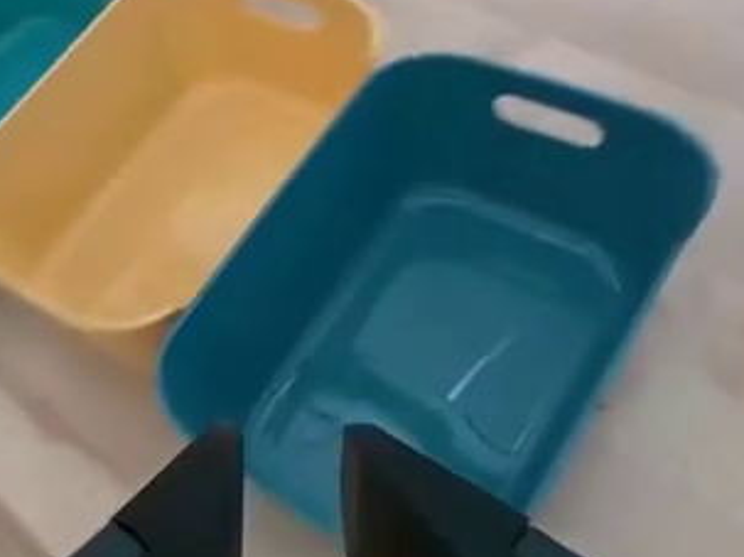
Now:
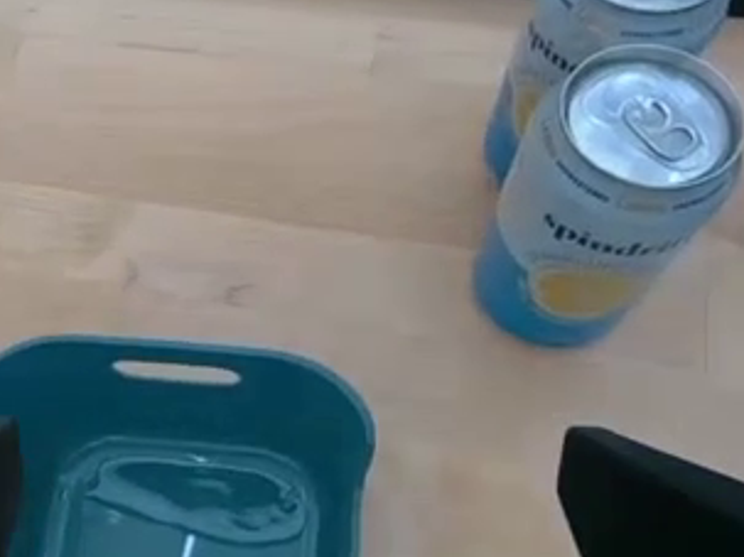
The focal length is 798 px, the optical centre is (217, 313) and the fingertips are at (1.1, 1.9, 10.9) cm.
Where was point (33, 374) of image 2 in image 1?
[425, 89]
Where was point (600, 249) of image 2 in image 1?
out of view
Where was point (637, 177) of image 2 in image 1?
out of view
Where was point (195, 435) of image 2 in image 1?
[535, 212]
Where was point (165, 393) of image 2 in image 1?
[528, 148]
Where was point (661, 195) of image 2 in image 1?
out of view
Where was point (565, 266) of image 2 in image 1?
out of view
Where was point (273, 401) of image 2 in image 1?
[626, 169]
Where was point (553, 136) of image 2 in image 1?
out of view
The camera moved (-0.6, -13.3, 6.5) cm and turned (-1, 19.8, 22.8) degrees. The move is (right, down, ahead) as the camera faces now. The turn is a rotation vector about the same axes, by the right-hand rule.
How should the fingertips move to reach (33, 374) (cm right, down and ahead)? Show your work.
Match in image 1: (425, 89)
Lens distortion: small
With the camera's turn undone = (425, 89) rotated by (1, -19.8, -22.8) degrees = (47, 68)
Disparity in y = 68 - 374 = -306 px
Pixels from centre = 68 - 313 = -245 px
Depth = (focal length * move down - pixels from centre * move ahead) / disparity = (798 * (-13.3) - (-245) * 6.5) / (-306) = (-10613.4 - (-1592.5)) / (-306) = -9020.9 / (-306) = 29.5 cm
Right of the camera = (x - centre x) * depth / focal length = (33 - 217) * 29.5 / 798 = -6.8 cm
Down from the camera = (y - centre y) * depth / focal length = (374 - 313) * 29.5 / 798 = 2.3 cm
Offset = (right, down, depth) - fingertips = (-6.8, 2.3, 29.5) - (1.1, 1.9, 10.9) = (-7.9, 0.4, 18.6) cm
Between the fingers? no
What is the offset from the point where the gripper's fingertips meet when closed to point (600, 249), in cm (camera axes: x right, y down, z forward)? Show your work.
Match in image 1: out of view, so can't triangulate
Depth: about 26.5 cm
Right of the camera = (x - centre x) * depth / focal length = (600 - 217) * 26.5 / 798 = 12.7 cm
Down from the camera = (y - centre y) * depth / focal length = (249 - 313) * 26.5 / 798 = -2.1 cm
Offset = (right, down, depth) - fingertips = (12.7, -2.1, 26.5) - (1.1, 1.9, 10.9) = (11.6, -4.0, 15.6) cm
Between the fingers? no
